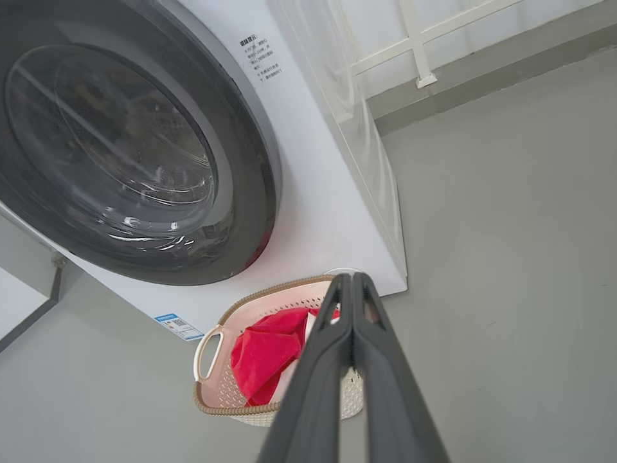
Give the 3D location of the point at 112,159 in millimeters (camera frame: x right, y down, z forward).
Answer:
(-314, -115, 537)

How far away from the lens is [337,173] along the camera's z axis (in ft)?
1.42

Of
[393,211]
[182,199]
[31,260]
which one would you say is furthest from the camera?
[31,260]

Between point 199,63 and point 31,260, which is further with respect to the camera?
point 31,260

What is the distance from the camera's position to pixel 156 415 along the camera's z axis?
2.370ft

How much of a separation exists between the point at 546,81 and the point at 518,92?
0.265 feet

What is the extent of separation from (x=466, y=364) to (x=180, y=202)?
0.53 meters

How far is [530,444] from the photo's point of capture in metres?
0.34

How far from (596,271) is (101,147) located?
0.79 m

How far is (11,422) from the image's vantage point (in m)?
1.06

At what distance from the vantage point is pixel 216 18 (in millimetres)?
333

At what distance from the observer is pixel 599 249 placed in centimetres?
45.5

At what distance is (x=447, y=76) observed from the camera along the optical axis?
108.0 centimetres

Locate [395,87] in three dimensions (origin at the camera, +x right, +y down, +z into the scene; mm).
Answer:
(332, -551, 1186)

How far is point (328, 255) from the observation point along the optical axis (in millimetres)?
542

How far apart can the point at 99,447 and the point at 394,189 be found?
917 mm

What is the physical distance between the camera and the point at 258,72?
36.3 centimetres

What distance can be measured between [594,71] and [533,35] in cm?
31.1

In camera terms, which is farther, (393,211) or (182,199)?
(393,211)

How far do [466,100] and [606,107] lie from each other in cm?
42.2

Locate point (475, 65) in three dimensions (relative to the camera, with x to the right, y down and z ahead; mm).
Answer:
(581, -583, 1048)

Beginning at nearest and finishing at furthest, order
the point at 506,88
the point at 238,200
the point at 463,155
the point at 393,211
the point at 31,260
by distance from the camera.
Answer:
the point at 238,200
the point at 393,211
the point at 463,155
the point at 506,88
the point at 31,260

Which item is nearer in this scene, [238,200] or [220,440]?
[238,200]
